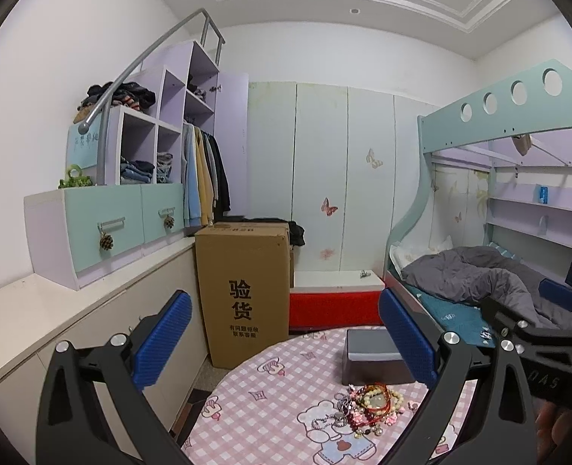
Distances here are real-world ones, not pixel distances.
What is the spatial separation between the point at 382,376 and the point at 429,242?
5.701 feet

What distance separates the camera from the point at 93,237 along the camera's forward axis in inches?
20.56

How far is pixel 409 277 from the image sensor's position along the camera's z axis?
1.365m

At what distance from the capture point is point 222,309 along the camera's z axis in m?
1.098

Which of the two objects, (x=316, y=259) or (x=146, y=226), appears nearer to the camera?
(x=146, y=226)

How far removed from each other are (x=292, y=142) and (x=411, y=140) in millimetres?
958

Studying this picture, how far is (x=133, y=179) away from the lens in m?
0.731

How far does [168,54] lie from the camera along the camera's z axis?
0.963m

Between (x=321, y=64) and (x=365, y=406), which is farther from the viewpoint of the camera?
(x=321, y=64)

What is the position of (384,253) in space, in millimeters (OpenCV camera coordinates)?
(783, 169, 1743)

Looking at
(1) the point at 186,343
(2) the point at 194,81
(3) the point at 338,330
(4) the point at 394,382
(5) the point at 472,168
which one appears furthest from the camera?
(5) the point at 472,168

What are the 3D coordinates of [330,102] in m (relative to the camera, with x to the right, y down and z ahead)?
(0.341, -0.980, 1.539)

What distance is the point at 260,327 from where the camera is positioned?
3.664ft

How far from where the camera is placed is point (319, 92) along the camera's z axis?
1.525 metres

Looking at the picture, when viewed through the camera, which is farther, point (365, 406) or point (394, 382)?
point (394, 382)

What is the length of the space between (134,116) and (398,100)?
182.5cm

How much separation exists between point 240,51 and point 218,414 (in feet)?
7.064

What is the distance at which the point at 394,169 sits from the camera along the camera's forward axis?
161.5 cm

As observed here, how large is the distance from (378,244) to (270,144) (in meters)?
1.122

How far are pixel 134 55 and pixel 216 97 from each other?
28.64 inches

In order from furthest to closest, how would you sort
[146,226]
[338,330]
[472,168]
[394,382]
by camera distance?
1. [472,168]
2. [146,226]
3. [338,330]
4. [394,382]

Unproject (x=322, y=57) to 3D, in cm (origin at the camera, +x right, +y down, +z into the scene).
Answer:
(29.8, -140.9, 146.8)

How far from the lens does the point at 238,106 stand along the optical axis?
148.8 centimetres
